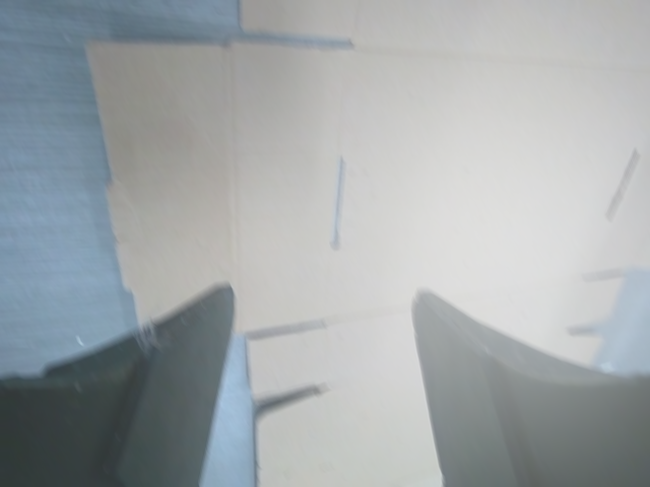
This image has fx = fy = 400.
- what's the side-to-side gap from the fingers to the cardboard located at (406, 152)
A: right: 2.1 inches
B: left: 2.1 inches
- A
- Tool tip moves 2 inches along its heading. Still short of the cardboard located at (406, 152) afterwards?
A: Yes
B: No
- A
